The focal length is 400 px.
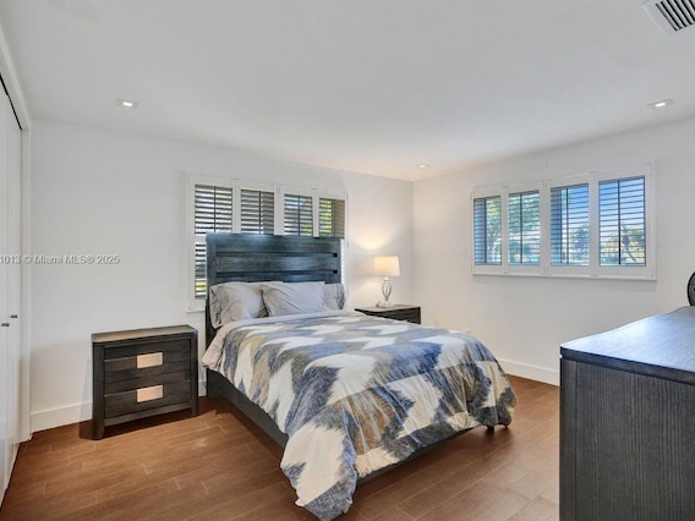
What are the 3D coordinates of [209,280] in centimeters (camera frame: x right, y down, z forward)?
(-131, 19, 384)

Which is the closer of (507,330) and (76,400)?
(76,400)

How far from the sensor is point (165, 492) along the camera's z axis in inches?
88.7

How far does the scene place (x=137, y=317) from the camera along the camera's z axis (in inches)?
140

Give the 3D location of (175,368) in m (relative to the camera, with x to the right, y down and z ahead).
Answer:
(-1.40, 0.89, 3.29)

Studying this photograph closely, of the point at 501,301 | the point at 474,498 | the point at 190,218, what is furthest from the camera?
the point at 501,301

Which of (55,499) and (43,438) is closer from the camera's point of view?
(55,499)

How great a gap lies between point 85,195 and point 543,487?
12.9ft

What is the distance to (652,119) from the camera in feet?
10.3

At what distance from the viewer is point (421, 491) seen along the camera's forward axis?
2208 millimetres

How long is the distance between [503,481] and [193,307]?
115 inches

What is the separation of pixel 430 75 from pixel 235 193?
2.36 meters

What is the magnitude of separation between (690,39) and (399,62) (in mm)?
1496

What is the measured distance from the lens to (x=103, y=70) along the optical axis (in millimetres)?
2412

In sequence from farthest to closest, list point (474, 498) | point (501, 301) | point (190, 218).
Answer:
point (501, 301), point (190, 218), point (474, 498)

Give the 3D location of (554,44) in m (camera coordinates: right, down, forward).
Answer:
(1.10, -1.14, 2.07)

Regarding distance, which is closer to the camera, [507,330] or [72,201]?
[72,201]

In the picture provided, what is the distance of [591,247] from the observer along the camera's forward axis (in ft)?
12.1

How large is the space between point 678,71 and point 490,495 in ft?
8.97

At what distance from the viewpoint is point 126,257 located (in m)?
3.53

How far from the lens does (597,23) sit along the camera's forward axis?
1.89 metres

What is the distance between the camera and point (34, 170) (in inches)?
125

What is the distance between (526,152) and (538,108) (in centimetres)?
127
